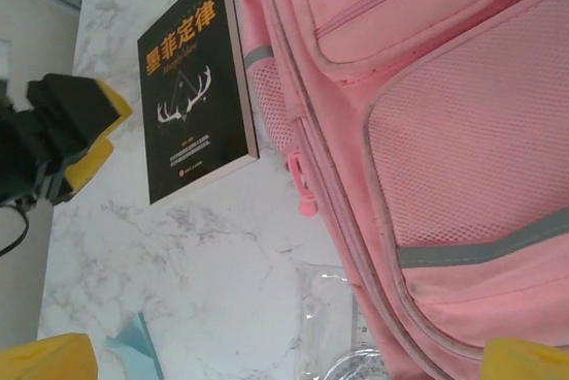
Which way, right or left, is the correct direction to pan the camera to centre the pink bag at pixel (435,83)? Right.
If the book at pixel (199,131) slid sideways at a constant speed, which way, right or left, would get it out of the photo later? Right.
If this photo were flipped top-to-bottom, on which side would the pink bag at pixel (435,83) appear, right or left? Right.
